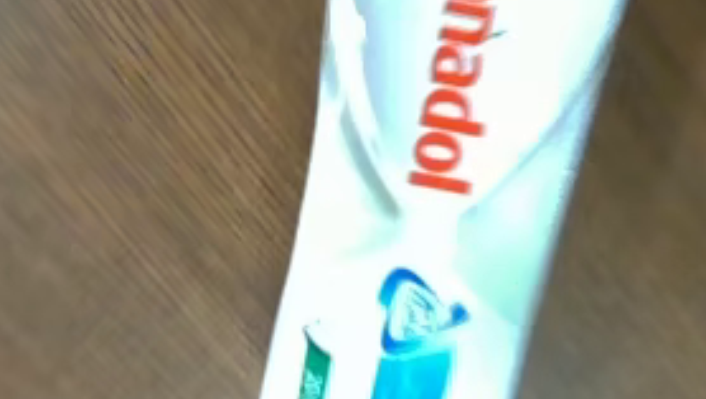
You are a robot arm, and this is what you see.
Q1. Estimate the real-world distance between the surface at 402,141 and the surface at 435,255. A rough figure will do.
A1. 0.02 meters

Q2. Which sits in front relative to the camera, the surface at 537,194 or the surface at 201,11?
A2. the surface at 537,194

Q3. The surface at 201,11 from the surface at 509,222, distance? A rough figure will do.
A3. 0.08 meters

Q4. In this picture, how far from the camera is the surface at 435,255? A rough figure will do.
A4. 0.15 meters

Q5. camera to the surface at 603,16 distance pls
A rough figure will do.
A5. 0.14 meters

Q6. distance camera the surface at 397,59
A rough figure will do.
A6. 0.14 meters

